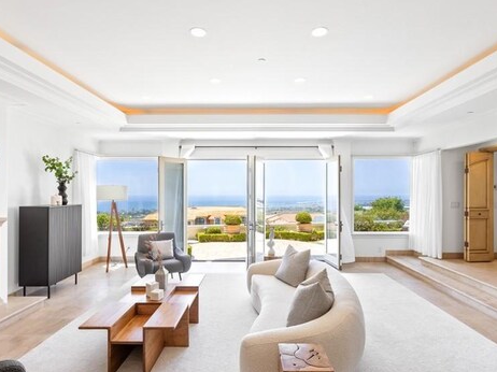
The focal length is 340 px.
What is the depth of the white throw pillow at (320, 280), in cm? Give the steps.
Edges: (300, 283), (334, 294)
Real size ≈ 28.8 cm
Size in the image = √((334 − 300)² + (294 − 283)²) = 36 px
Depth = focal length × real size / size in the image = 340 × 28.8 / 36 = 272.0 cm
